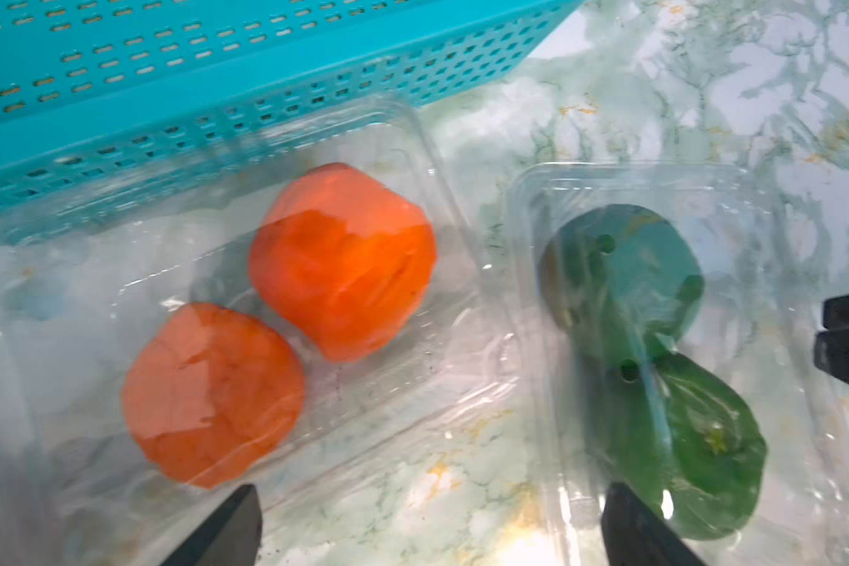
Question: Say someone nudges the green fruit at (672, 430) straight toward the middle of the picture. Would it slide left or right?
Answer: Left

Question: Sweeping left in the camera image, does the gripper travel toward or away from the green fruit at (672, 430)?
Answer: Away from

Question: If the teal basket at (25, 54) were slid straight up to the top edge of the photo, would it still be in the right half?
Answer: No

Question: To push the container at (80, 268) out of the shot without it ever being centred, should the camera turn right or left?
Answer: Right

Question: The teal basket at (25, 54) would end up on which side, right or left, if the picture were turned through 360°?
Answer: Left

